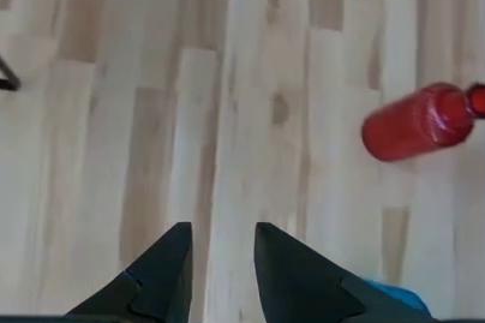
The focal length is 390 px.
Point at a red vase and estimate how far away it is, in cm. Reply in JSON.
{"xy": [421, 125], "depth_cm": 33.0}
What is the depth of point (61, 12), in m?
0.399
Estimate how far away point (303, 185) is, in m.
0.404
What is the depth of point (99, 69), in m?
0.396
